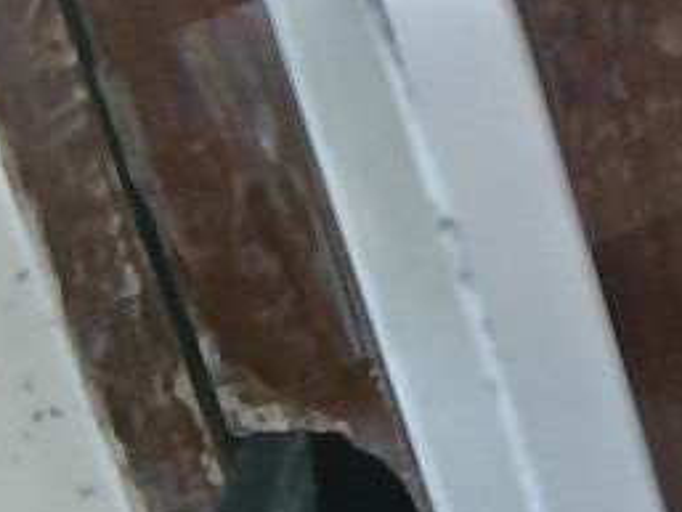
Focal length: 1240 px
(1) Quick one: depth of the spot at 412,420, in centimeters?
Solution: 16.4cm, roughly.
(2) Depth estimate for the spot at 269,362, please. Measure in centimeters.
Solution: The spot at 269,362 sits about 16.5cm away.
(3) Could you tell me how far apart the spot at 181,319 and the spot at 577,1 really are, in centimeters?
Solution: Looks like 6.6cm.
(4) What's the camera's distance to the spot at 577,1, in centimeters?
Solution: About 16.2cm.
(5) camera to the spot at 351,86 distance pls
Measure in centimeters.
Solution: Somewhere near 15.3cm.
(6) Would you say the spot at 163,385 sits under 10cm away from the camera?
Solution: no
